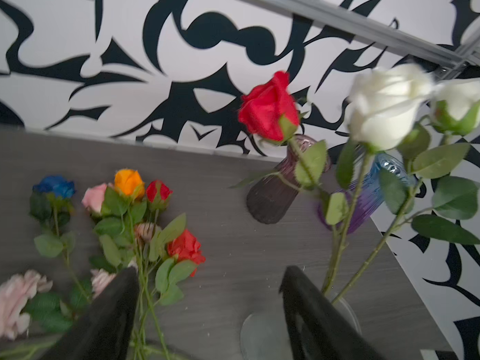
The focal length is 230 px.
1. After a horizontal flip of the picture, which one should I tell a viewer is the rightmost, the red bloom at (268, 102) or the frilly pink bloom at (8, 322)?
The frilly pink bloom
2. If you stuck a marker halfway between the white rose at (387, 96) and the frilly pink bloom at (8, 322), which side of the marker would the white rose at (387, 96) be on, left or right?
Right
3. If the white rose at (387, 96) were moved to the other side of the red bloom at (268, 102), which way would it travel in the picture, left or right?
Left
